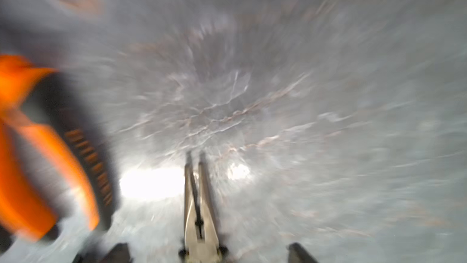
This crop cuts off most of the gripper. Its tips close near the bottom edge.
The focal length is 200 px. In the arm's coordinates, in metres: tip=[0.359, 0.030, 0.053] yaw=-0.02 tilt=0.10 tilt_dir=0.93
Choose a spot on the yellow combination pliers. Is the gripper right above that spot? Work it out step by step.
Yellow combination pliers: at (202, 255)
Spot straight below the gripper: (203, 202)
Error right in the image ≈ 0.000 m
Error up in the image ≈ -0.040 m
Image right, in the arm's axes = (cos(yaw), sin(yaw)) = (cos(-0.02), sin(-0.02)) = (1.000, -0.020)
Image up, in the arm's axes = (-sin(yaw), cos(yaw)) = (0.020, 1.000)
Move = error right * image right + error up * image up = 0.000 * (1.000, -0.020) + (-0.040) * (0.020, 1.000) = (-0.001, -0.040) m
New position = tip + move = (0.359, 0.030) + (-0.001, -0.040) = (0.358, -0.010) m
Distance to move = sqrt((-0.001)^2 + (-0.040)^2) = 0.040 m
Lined up (within 0.02 m)? 0.040 >= 0.02, so no
